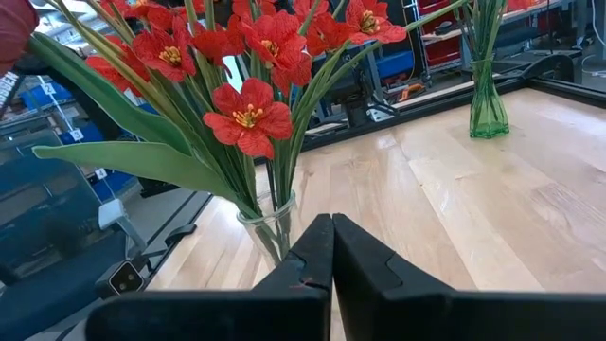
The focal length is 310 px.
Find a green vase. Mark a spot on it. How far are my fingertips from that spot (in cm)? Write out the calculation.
Where the fingertips would meet: at (333, 224), depth ≈ 10.9 cm
Green vase: at (489, 122), depth ≈ 50.5 cm
Ahead = object depth - fingertip depth = 50.5 - 10.9 = 39.6 cm
Right of the fingertips ≈ 29.7 cm
Down from the fingertips ≈ -10.1 cm
Distance = √(ahead² + right² + down²) = √(39.6² + 29.7² + (-10.1)²) = 50.5 cm
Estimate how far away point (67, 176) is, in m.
2.457
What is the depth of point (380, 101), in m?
0.831
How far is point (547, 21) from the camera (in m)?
3.341
